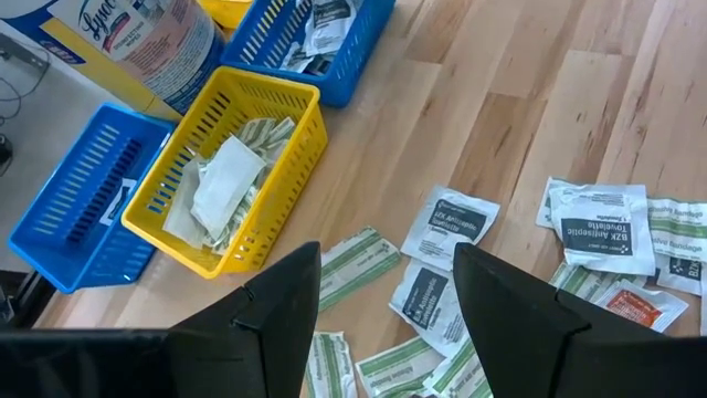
**how far is the green-and-white strip at (x=365, y=255) off the gripper centerline, left or right?**
left: 0.4 centimeters

**how far ahead along the gripper direction is the white square packet at (x=455, y=219)
(A) 13.2 centimeters
(B) 7.7 centimeters**
A

**Is the green-striped strip at (x=415, y=347) less than 30 centimeters away from the gripper tips or not?
(A) Yes
(B) No**
A

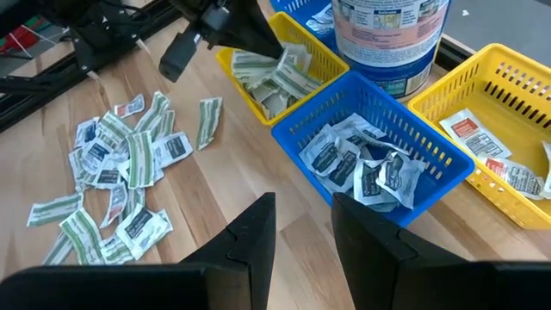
**how far is the blue bin at (x=353, y=95) off the gripper centerline, left or right?
(A) right: 7.1 centimeters
(B) left: 7.1 centimeters**
A

**how far ahead along the gripper direction is the white packet at (x=461, y=125)
(A) 10.3 centimeters
(B) 18.7 centimeters**
B

